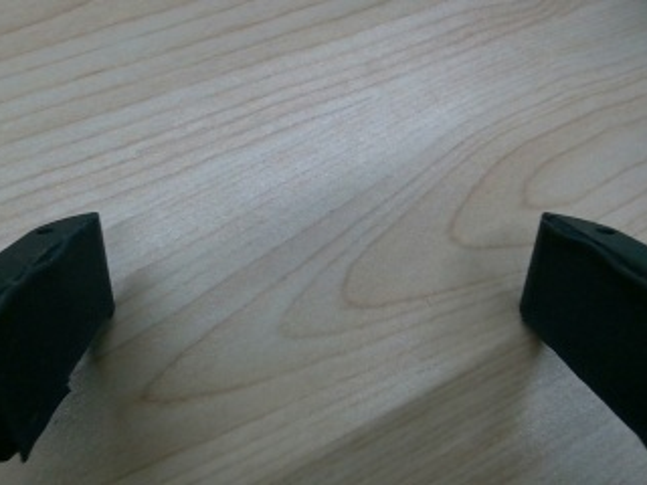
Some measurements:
[request] please estimate depth for the spot at x=451, y=249
Measure in cm. Round it. Just the number.
[reply] 11
[request] Where along the depth axis is the spot at x=500, y=37, counting from the camera (cm)? Round it. Just the number.
[reply] 14
[request] Tell me if the spot at x=342, y=231 is beyond 20cm from the camera. Answer yes or no.
[reply] no
[request] Tell me how far it is between the spot at x=451, y=249 and the spot at x=342, y=231. Measure in cm. Round it. Just the number.
[reply] 3
